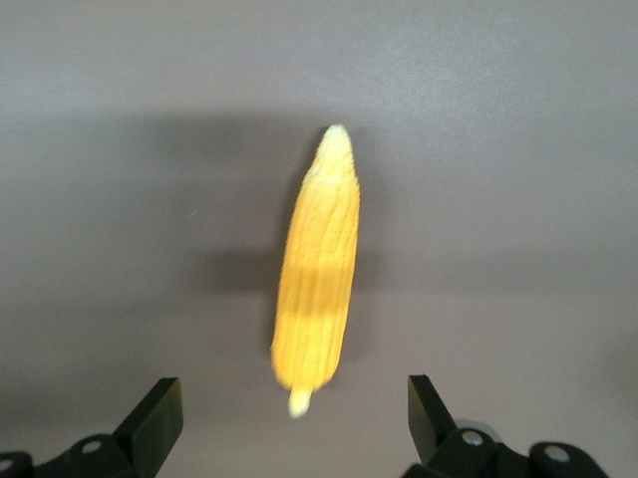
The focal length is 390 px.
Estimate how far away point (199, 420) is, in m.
0.331
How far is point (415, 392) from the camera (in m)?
0.136
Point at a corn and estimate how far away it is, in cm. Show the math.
Pixel: (317, 269)
Endpoints: (282, 266), (352, 276)
Size in the image = √((352 − 282)² + (276 − 266)²) = 71 px
Real size ≈ 4.4 cm
Distance from the camera = focal length × real size ÷ size in the image = 390 × 4.4 ÷ 71 = 24.2 cm
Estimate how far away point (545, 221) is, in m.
0.272
